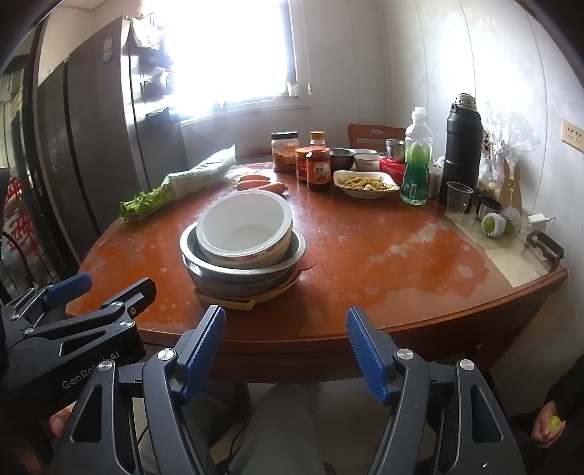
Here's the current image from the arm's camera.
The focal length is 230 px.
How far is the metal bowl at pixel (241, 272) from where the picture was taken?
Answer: 209 mm
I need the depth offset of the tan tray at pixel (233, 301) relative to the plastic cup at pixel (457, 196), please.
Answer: -145 mm
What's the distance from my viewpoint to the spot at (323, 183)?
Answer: 553 mm
